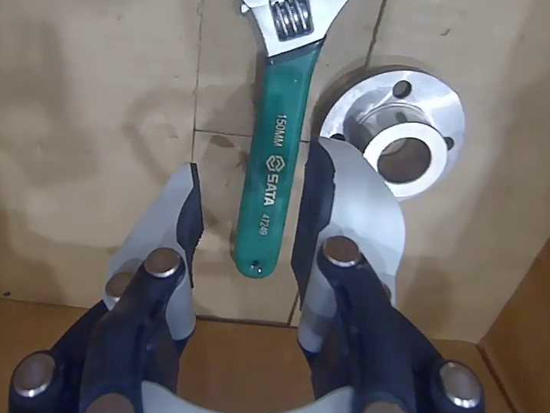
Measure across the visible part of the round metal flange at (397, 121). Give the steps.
Real size ≈ 4.8 cm
Edge pixels: (352, 84), (451, 165)
Size in the image = √((451 - 352)² + (165 - 84)²) = 128 px
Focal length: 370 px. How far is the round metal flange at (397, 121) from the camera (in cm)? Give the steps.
Depth = focal length · real size / size in the image = 370 · 4.8 / 128 = 13.9 cm
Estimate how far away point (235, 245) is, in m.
0.169
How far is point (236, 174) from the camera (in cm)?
16.0
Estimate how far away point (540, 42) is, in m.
0.129
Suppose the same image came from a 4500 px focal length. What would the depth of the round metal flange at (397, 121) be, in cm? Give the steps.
Depth = focal length · real size / size in the image = 4500 · 4.8 / 128 = 168.8 cm
